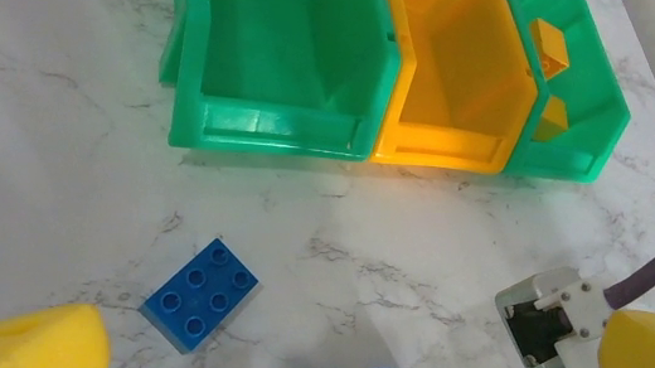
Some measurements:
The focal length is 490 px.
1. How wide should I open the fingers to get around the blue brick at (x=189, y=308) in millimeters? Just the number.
32
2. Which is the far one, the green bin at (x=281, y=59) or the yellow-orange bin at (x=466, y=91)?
yellow-orange bin
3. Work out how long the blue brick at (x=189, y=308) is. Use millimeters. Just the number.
49
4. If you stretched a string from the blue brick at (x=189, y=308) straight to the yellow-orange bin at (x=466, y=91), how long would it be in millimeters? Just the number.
270
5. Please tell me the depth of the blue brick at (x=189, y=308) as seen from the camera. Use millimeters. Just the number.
232
